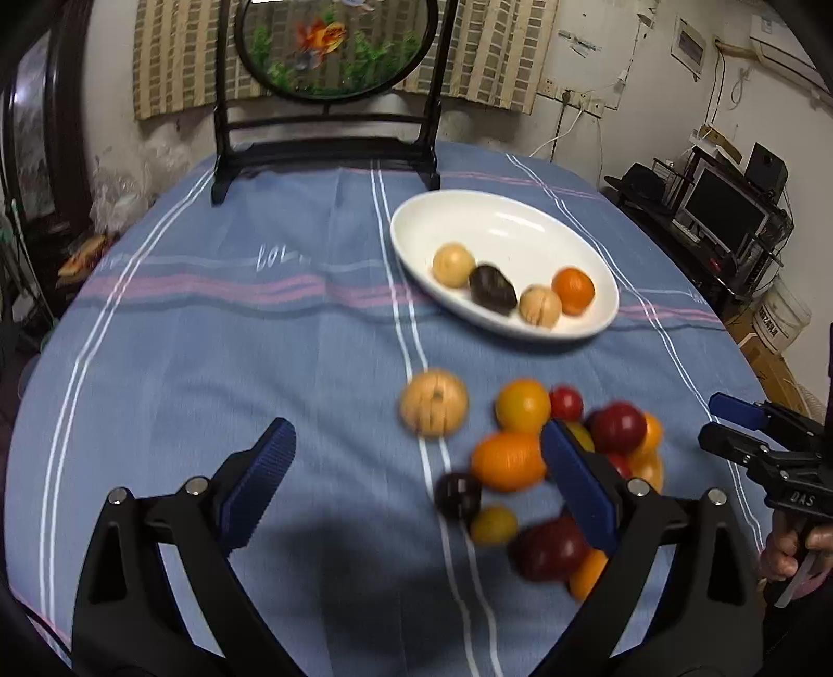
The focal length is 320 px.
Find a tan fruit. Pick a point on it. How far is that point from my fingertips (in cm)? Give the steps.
Where the fingertips would meet: pixel (415, 413), depth ≈ 13.1 cm
Tan fruit: pixel (433, 402), depth ≈ 18.8 cm
Ahead = object depth - fingertip depth = 18.8 - 13.1 = 5.7 cm
Right of the fingertips ≈ 1.0 cm
Down from the fingertips ≈ 0.8 cm
Distance = sqrt(ahead^2 + right^2 + down^2) = sqrt(5.7^2 + 1.0^2 + 0.8^2) = 5.8 cm
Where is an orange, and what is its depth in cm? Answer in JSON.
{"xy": [572, 289], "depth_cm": 27.3}
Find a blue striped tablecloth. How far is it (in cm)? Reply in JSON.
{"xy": [234, 339], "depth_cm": 22.0}
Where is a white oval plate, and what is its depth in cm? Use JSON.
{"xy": [499, 219], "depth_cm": 39.3}
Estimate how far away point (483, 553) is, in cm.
14.6
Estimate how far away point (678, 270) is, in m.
0.440
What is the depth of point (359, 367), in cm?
22.6
